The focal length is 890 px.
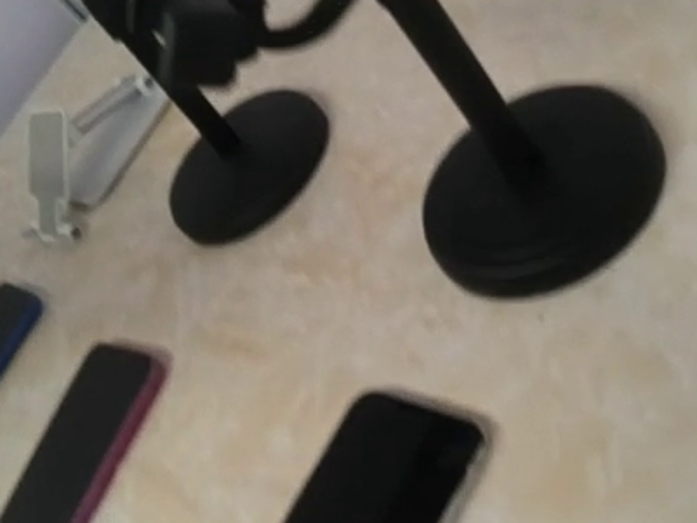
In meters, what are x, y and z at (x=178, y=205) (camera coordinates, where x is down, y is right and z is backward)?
(-0.034, -0.104, -0.539)

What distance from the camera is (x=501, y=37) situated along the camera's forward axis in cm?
47.7

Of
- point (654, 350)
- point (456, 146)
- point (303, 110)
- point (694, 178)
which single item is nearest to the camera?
point (654, 350)

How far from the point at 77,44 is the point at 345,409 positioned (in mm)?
638

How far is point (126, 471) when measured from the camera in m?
0.44

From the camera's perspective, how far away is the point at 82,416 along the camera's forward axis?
1.562ft

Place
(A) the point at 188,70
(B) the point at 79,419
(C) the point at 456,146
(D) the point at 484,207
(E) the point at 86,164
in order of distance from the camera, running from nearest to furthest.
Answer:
(A) the point at 188,70 < (D) the point at 484,207 < (C) the point at 456,146 < (B) the point at 79,419 < (E) the point at 86,164

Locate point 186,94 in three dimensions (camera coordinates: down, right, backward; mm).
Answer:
(-94, -92, -493)

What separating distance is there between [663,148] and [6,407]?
425 mm

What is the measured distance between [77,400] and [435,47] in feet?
0.96

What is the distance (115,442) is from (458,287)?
0.647 ft

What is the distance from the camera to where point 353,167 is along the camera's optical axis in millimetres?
484

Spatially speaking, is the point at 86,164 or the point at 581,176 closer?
the point at 581,176

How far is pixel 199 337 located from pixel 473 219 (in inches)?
6.78

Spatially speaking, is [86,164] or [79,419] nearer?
[79,419]

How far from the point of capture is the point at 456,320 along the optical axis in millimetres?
378

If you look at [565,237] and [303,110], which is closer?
[565,237]

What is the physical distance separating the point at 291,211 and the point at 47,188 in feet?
0.76

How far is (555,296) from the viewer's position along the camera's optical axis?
1.163 ft

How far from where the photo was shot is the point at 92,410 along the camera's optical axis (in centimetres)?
47.4

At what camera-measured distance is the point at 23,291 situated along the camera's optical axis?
0.60 m

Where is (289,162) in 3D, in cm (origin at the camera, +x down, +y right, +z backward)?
(-5.6, -3.4, -50.1)

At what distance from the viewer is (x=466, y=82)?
1.111ft
